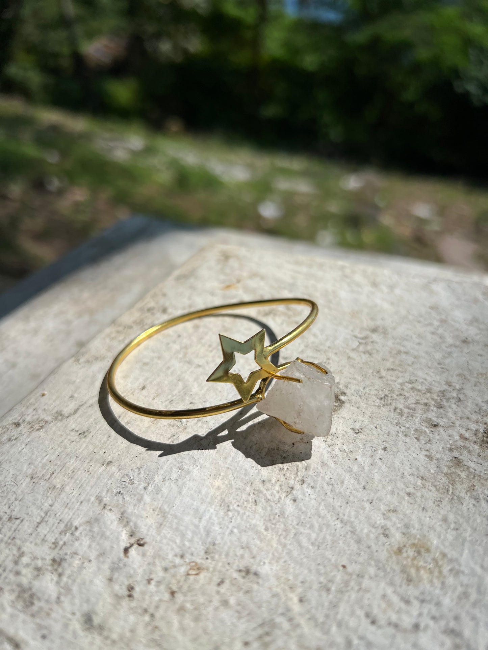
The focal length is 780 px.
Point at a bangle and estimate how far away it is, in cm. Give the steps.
Position in the image: (230, 362)
Edge pixels: (106, 383), (323, 366)
Apparent size = sqrt((323 - 106)^2 + (383 - 366)^2) = 218 px
Real size ≈ 6.2 cm
Depth = focal length * real size / apparent size = 780 * 6.2 / 218 = 22.2 cm
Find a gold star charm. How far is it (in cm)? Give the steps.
Position in the image: (231, 363)
Edge pixels: (231, 383), (262, 329)
Apparent size = sqrt((262 - 231)^2 + (383 - 329)^2) = 62 px
Real size ≈ 1.8 cm
Depth = focal length * real size / apparent size = 780 * 1.8 / 62 = 22.6 cm
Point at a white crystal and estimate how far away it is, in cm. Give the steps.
Position in the image: (302, 399)
Edge pixels: (267, 391), (333, 405)
Apparent size = sqrt((333 - 267)^2 + (405 - 391)^2) = 67 px
Real size ≈ 1.9 cm
Depth = focal length * real size / apparent size = 780 * 1.9 / 67 = 22.1 cm
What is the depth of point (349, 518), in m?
0.199
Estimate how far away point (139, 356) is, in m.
0.254
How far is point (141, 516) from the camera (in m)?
0.201
